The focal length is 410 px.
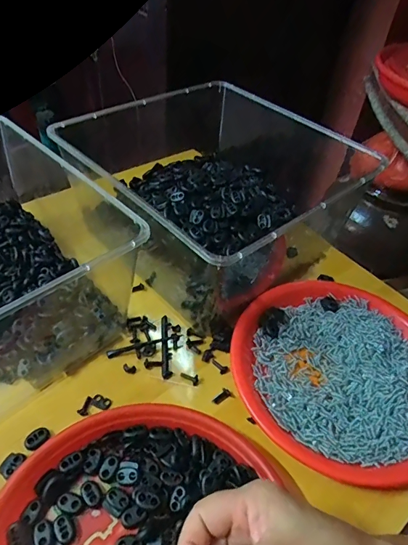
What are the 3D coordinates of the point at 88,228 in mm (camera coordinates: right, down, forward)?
(-155, -59, 551)

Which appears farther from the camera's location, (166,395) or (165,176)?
(165,176)

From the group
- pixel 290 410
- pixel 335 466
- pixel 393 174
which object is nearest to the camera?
pixel 335 466

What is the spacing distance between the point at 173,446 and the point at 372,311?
282mm

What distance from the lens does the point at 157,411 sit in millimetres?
367

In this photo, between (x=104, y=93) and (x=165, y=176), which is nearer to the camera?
(x=165, y=176)

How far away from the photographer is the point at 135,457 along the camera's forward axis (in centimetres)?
35.3

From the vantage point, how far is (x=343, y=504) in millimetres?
350

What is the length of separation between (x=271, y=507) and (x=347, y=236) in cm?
95.8

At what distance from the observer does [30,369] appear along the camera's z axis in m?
0.40

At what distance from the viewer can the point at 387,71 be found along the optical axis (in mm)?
799

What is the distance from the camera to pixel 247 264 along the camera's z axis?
49.8 cm

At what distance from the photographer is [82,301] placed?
17.97 inches

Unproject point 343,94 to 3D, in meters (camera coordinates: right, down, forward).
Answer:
(0.393, -0.502, 1.154)

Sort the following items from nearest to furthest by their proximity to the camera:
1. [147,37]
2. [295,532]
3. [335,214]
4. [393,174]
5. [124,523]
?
1. [295,532]
2. [124,523]
3. [147,37]
4. [393,174]
5. [335,214]

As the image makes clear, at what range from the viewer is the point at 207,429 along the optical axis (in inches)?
14.21

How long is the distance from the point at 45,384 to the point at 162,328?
0.13 metres

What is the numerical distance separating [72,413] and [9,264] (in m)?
0.20

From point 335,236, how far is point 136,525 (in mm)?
955

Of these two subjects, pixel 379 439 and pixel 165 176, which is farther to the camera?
pixel 165 176

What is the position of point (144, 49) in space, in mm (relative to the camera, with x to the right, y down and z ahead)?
(-123, -464, 848)

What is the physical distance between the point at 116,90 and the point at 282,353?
0.83 metres

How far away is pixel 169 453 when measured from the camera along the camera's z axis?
1.163 feet
